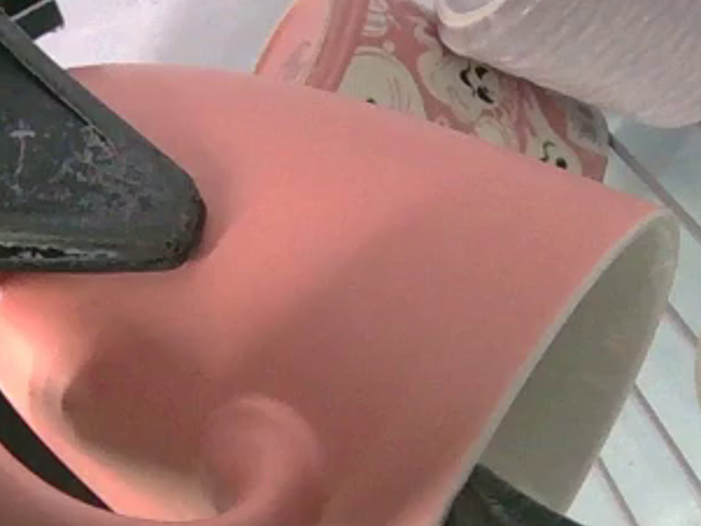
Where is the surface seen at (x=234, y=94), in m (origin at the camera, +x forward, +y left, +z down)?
(0.150, 0.018, -0.025)

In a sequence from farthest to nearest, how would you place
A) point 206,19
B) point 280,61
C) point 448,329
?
point 206,19
point 280,61
point 448,329

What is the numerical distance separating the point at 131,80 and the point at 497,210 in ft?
0.207

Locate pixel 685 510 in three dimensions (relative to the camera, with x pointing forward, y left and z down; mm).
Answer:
(349, -109, 83)

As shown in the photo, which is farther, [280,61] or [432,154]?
[280,61]

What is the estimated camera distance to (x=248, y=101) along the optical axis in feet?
0.483

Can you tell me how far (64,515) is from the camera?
98 millimetres

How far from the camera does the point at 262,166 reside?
0.134m

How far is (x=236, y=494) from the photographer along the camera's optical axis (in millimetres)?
112

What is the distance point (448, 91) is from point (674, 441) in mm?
144

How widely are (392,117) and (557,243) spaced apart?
0.113ft

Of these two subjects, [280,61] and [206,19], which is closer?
[280,61]

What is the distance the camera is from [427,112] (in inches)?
13.92

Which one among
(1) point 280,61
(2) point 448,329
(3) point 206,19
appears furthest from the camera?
(3) point 206,19

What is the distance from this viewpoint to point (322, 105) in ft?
0.479

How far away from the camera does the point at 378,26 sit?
35.0 cm

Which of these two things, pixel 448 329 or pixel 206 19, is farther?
pixel 206 19

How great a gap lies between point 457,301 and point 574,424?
5.5 centimetres

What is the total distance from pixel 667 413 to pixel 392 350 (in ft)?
0.929

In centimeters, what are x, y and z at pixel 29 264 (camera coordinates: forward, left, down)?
(12.8, 4.3, 0.0)

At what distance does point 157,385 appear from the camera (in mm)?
123

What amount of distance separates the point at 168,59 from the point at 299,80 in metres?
0.230

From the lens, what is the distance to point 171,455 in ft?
0.395
